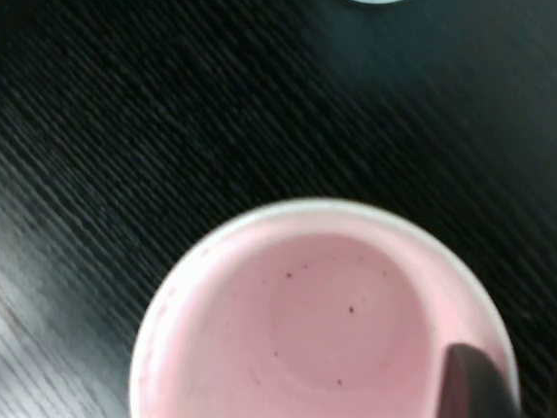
Would the point at (283,157) be more than 40 centimeters from the camera in this shot?
=> No.
Would the pink cup near (305,343) be more than 40 centimeters from the camera in this shot?
=> No.
Would the point at (351,182) be more than 10 centimeters from the camera in this shot?
=> Yes.
Would the point at (69,310) be more than 54 centimeters from the camera in this shot?
=> No.
Would the point at (484,66) be more than 40 centimeters from the camera in this shot?
=> No.
Would the point at (552,350) be more than 37 centimeters from the camera in this shot?
=> No.
depth of the point at (111,58)
Use a full sentence.
=> Relative to the camera, the point at (111,58) sits at a depth of 23.1 centimeters.
Along the viewing direction, how far away is the point at (44,326)? Use a full sentence.
=> Judging by eye, the point at (44,326) is 23.5 centimeters from the camera.
